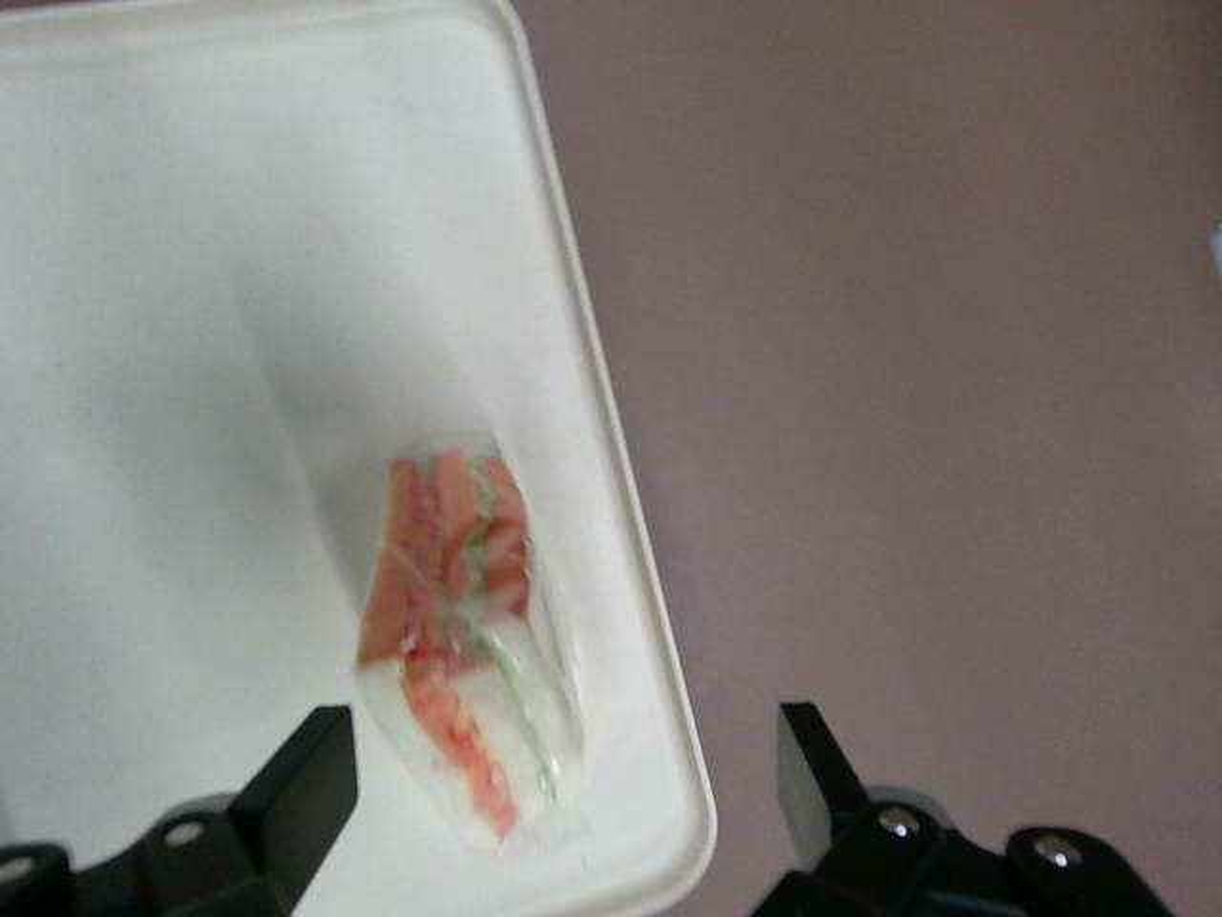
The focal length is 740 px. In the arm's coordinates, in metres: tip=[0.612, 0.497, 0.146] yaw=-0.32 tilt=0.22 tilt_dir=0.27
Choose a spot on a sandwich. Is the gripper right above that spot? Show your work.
Sandwich: pixel (468, 640)
Spot straight below the gripper: (533, 587)
Error right in the picture: about -0.024 m
Error up in the picture: about -0.001 m
Picture right, in the arm's axes = (cos(yaw), sin(yaw)) = (cos(-0.32), sin(-0.32)) = (0.949, -0.315)
Picture up, in the arm's axes = (-sin(yaw), cos(yaw)) = (0.315, 0.949)
Move = error right * picture right + error up * picture up = -0.024 * (0.949, -0.315) + (-0.001) * (0.315, 0.949) = (-0.023, 0.007) m
Goal = tip + move = (0.612, 0.497) + (-0.023, 0.007) = (0.589, 0.504) m
Distance to move = sqrt((-0.023)^2 + 0.007^2) = 0.024 m
Lined up (within 0.02 m)? 0.024 >= 0.02, so no
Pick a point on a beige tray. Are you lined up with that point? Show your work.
Beige tray: pixel (231, 287)
Spot straight below the gripper: (533, 587)
Error right in the picture: about -0.113 m
Error up in the picture: about 0.122 m
Picture right, in the arm's axes = (cos(yaw), sin(yaw)) = (cos(-0.32), sin(-0.32)) = (0.949, -0.315)
Picture up, in the arm's axes = (-sin(yaw), cos(yaw)) = (0.315, 0.949)
Move = error right * picture right + error up * picture up = -0.113 * (0.949, -0.315) + 0.122 * (0.315, 0.949) = (-0.069, 0.151) m
Goal = tip + move = (0.612, 0.497) + (-0.069, 0.151) = (0.543, 0.648) m
Distance to move = sqrt((-0.069)^2 + 0.151^2) = 0.166 m
Lined up (within 0.02 m)? 0.166 >= 0.02, so no
